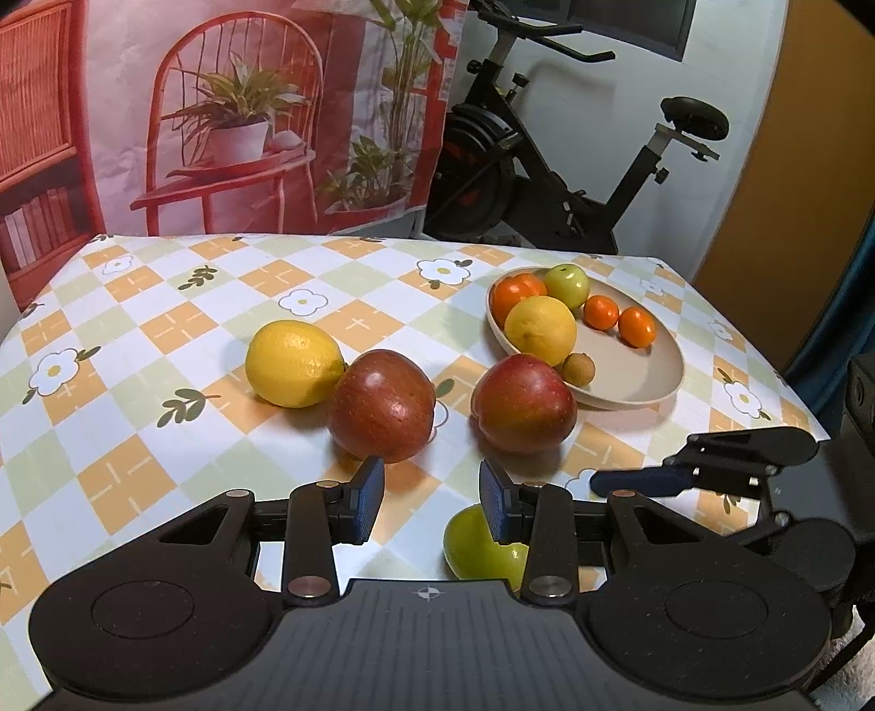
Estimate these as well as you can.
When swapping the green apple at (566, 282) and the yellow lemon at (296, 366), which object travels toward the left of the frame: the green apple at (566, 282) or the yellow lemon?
the green apple
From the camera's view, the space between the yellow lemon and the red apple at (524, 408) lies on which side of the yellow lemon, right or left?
right
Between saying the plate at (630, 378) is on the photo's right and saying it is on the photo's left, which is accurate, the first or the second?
the first
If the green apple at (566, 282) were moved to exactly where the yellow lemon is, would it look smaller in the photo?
no
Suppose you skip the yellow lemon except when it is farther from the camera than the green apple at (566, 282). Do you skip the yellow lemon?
yes
